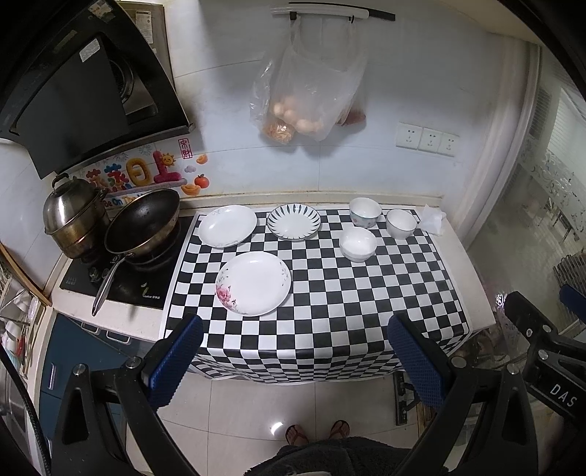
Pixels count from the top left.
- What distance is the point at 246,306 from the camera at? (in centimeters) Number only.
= 52.7
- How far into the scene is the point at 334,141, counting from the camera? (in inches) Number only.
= 24.7
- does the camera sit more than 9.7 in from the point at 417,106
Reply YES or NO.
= YES.
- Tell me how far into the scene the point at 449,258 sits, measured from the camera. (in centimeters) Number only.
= 61.2
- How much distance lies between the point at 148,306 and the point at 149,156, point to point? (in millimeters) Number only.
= 515
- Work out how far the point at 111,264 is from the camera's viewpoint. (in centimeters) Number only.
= 60.6
